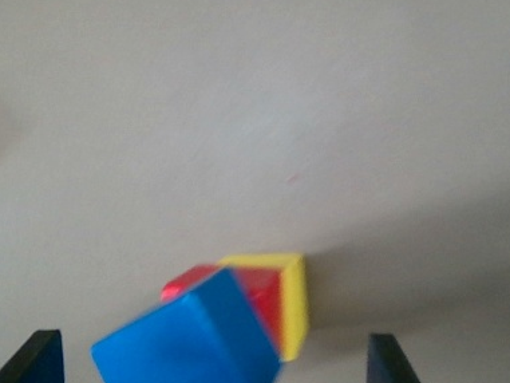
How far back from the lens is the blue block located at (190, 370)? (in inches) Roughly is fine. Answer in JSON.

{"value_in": 7}

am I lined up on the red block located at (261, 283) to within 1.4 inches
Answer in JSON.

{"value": true}

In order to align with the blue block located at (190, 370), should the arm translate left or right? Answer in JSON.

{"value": "left"}

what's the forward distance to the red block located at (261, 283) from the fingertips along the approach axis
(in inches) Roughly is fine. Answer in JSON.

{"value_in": 3}

